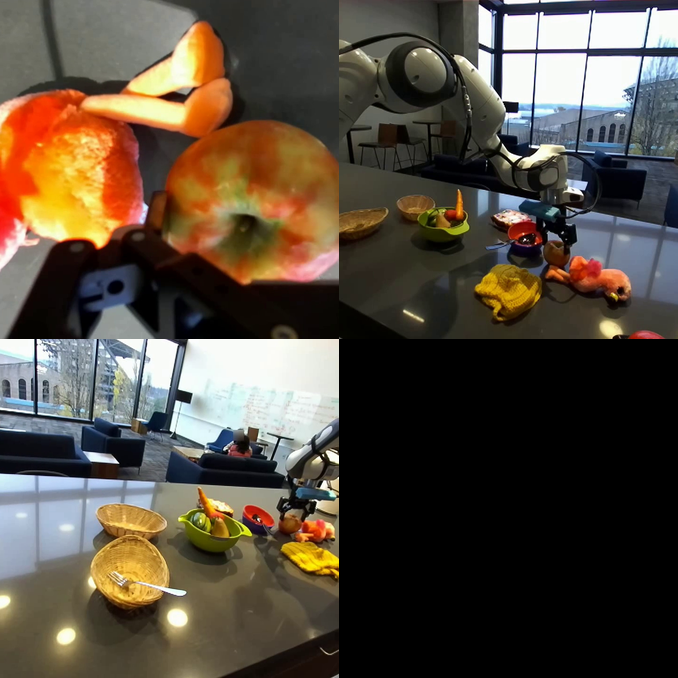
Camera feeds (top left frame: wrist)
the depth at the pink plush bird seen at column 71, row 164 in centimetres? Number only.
16.5
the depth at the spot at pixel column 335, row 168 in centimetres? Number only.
13.5
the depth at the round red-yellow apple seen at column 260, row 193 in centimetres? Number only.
13.1
